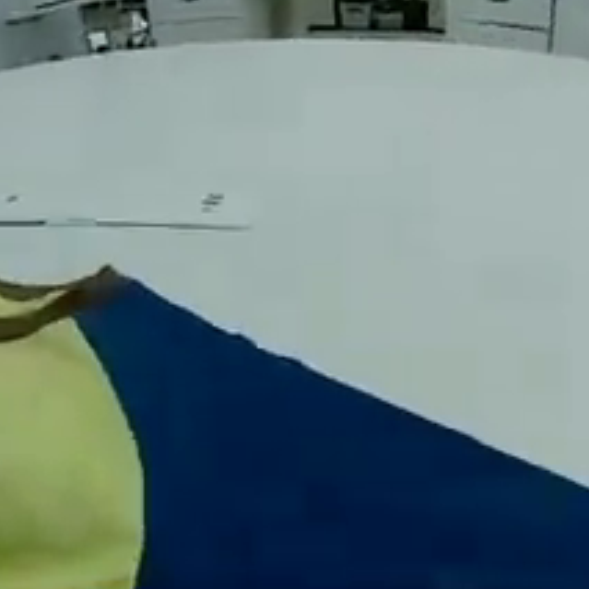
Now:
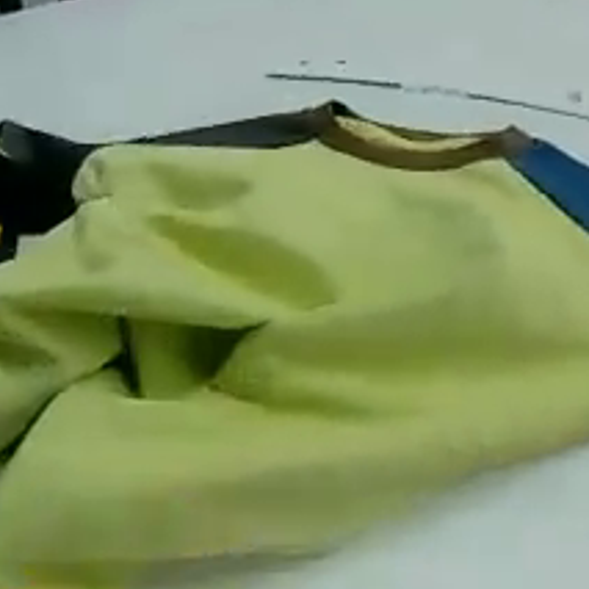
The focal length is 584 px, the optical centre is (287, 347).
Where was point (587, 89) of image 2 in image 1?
[237, 189]
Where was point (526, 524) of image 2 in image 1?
out of view
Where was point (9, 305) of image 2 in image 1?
out of view
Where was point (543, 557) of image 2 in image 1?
out of view
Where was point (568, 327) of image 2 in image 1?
[24, 531]
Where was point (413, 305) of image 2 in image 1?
out of view
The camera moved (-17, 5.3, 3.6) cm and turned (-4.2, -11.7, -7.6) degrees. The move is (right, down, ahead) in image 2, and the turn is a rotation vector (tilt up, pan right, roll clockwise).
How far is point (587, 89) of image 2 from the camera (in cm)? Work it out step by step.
Match in image 1: (237, 189)
Lens distortion: too large to triangulate
Estimated depth: about 40.0 cm
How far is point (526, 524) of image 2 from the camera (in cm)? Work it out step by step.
Match in image 1: out of view, so can't triangulate
Estimated depth: about 15.7 cm
